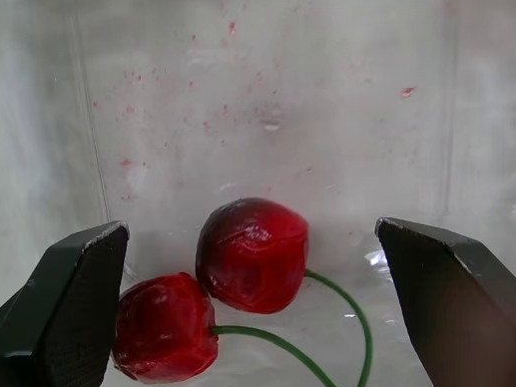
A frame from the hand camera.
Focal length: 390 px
the red cherry located at column 253, row 239 breadth:
2.8 centimeters
distant one of the stem located at column 224, row 329, the red cherry located at column 253, row 239:
the stem
